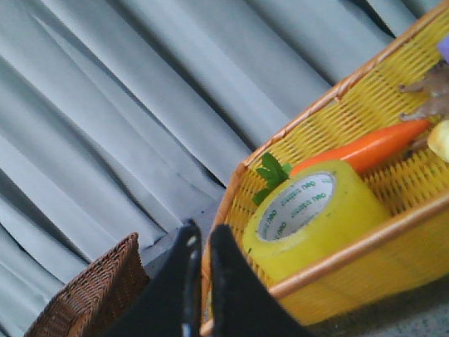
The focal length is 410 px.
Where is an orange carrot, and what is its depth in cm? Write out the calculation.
Position in the image: (378, 144)
Endpoints: (356, 140), (369, 169)
Size in the image = sqrt((369 - 356)^2 + (169 - 140)^2) = 32 px
Actual size: about 2.9 cm
Distance = focal length * actual size / size in the image = 410 * 2.9 / 32 = 37.2 cm
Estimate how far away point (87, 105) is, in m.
0.673
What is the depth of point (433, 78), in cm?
37.0
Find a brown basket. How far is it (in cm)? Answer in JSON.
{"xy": [65, 326], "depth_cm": 70.8}
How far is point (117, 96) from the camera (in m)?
0.660
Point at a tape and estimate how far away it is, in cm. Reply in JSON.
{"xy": [330, 204], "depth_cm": 29.8}
